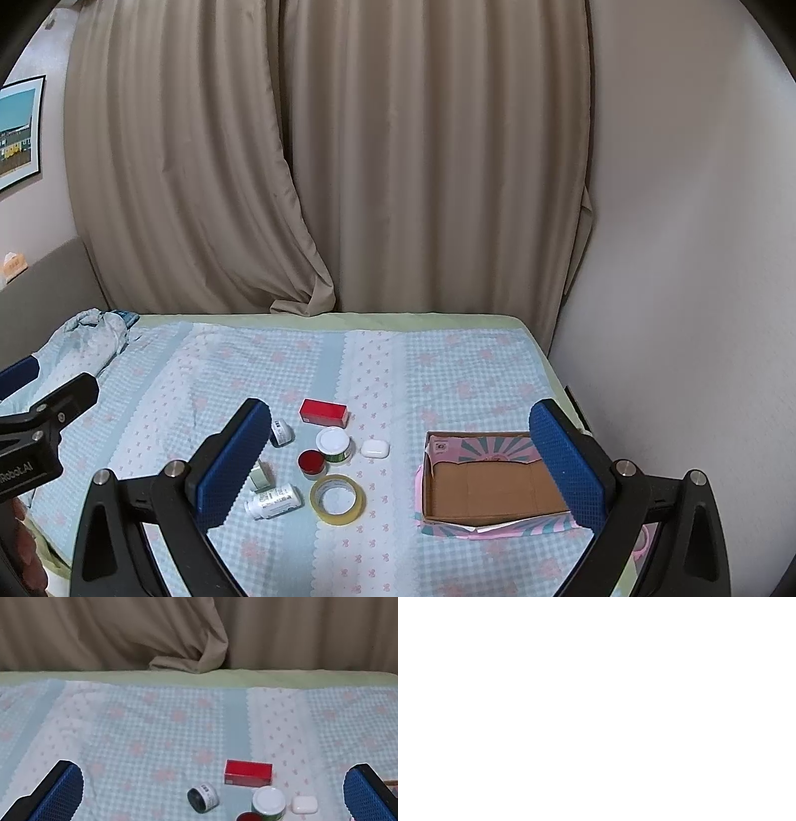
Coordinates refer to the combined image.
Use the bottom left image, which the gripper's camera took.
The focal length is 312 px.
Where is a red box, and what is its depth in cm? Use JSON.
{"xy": [248, 773], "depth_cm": 64.6}
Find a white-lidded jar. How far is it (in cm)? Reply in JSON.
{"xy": [269, 804], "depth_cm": 56.6}
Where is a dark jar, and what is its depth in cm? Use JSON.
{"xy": [203, 797], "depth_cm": 58.8}
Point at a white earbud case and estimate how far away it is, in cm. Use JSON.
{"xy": [304, 804], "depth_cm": 59.8}
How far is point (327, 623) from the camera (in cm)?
101.5
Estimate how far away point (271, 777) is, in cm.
67.3
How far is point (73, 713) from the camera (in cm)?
85.5
